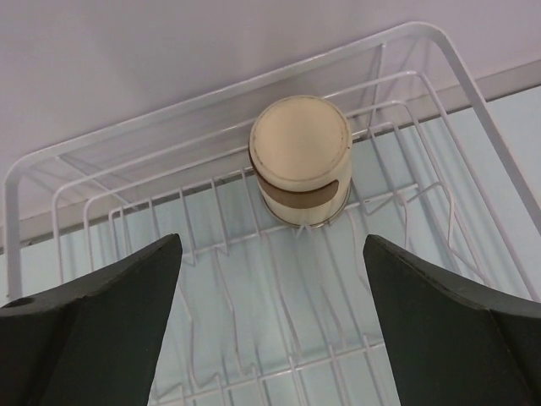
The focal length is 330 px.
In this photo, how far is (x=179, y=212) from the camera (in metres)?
0.29

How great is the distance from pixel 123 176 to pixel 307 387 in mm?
227

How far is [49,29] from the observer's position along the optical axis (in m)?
0.15

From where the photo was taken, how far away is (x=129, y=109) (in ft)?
0.71

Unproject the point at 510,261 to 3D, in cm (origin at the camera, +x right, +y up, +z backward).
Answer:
(18.0, -4.3, -25.0)

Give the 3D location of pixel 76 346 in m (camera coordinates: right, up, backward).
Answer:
(-0.044, -0.031, -0.073)

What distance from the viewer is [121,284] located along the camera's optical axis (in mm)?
94

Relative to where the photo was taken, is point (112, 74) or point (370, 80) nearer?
point (112, 74)

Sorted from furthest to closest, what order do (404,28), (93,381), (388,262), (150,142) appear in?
1. (150,142)
2. (404,28)
3. (388,262)
4. (93,381)

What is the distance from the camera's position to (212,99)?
226mm

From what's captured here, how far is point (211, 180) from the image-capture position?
296 millimetres

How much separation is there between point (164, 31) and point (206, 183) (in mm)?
147

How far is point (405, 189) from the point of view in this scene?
271mm

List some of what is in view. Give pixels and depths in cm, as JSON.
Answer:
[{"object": "dish rack", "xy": [279, 338], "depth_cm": 25.9}]

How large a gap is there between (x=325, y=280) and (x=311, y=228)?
0.04 metres

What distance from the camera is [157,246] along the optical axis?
5.04 inches

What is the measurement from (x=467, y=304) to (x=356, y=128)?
0.24 m

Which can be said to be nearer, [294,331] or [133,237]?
[294,331]
